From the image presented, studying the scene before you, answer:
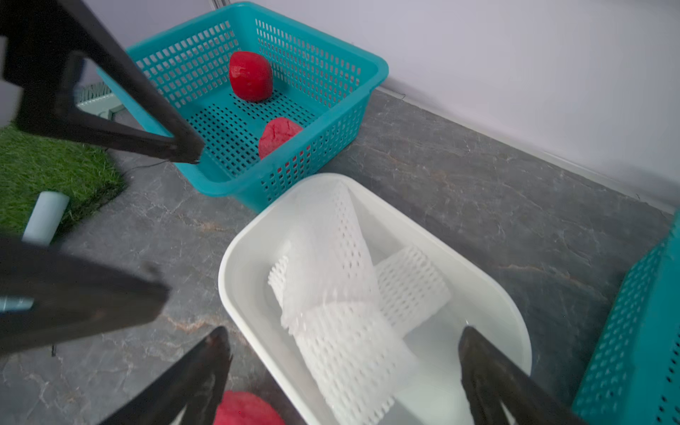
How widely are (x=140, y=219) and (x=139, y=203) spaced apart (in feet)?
0.095

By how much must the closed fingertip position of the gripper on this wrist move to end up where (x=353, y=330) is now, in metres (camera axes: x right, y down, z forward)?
(0.008, 0.034, 0.080)

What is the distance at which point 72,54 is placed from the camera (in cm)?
9.4

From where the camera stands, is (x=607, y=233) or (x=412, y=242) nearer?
(x=412, y=242)

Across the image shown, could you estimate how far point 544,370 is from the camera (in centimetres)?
21.8

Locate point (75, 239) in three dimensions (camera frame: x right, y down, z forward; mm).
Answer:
(-352, 41, 315)

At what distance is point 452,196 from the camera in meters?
0.318

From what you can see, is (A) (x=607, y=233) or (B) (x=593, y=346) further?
(A) (x=607, y=233)

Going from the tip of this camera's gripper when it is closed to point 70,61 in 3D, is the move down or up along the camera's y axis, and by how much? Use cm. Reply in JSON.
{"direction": "up", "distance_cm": 10.4}

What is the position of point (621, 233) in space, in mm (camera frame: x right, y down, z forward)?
(328, 30, 279)

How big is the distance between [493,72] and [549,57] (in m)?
0.060

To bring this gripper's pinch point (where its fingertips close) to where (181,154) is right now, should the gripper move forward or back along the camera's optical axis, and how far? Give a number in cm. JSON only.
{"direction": "forward", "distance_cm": 2.9}

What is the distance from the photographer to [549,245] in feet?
0.908

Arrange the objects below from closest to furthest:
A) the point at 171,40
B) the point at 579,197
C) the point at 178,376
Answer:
the point at 178,376, the point at 579,197, the point at 171,40

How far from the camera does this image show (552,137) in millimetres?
339

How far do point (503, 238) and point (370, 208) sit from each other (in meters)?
0.170

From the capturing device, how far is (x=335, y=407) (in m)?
0.162

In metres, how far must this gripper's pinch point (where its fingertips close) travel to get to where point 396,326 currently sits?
0.134

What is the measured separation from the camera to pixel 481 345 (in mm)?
80

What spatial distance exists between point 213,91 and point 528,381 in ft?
1.760

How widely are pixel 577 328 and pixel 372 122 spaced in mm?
347

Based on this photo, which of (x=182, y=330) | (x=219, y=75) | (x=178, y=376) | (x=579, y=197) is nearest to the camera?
(x=178, y=376)

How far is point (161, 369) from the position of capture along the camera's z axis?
23.4 cm

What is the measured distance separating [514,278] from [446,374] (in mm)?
124

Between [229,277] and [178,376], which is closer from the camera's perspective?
[178,376]

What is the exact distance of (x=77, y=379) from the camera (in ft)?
0.765

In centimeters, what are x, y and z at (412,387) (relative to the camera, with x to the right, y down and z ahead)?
(6.4, 15.2, 21.4)
